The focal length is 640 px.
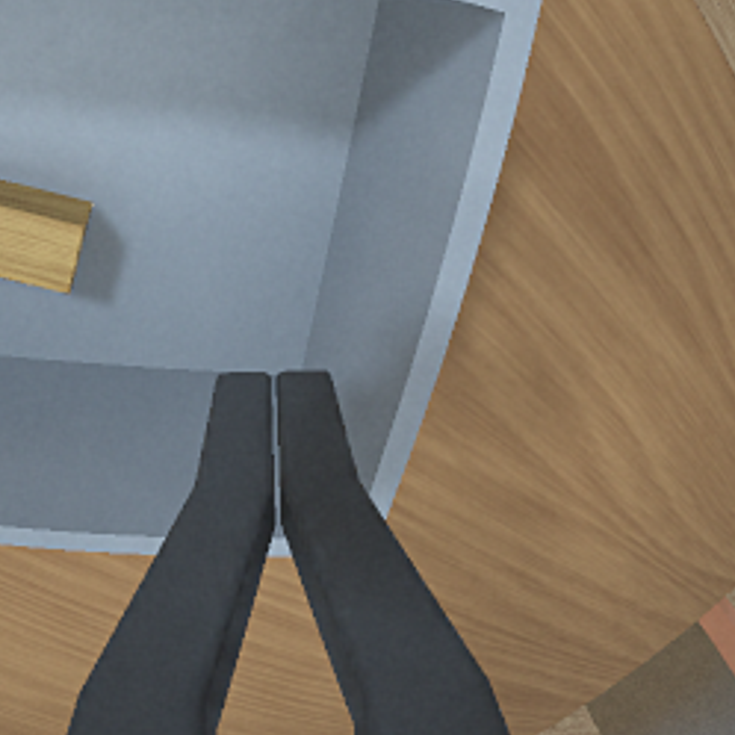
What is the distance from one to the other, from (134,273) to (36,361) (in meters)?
0.051

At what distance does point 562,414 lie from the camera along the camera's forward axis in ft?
1.009

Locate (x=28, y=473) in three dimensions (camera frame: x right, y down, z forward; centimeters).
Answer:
(-9.6, 3.3, 16.5)

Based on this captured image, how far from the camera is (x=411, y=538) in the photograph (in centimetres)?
32.8

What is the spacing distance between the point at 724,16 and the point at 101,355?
1105mm

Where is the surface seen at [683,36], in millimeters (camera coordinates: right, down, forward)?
(132, -127, 215)

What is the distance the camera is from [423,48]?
0.482 ft

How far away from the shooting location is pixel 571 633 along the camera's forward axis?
1.502ft

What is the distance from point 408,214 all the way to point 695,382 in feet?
0.821

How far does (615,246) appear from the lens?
260 millimetres

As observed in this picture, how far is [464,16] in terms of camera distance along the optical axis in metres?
0.126

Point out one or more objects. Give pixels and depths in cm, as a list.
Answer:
- bin (72,81): 16.4 cm
- block (13,231): 16.2 cm

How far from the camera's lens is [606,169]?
23.8 centimetres

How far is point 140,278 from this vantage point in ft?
0.676
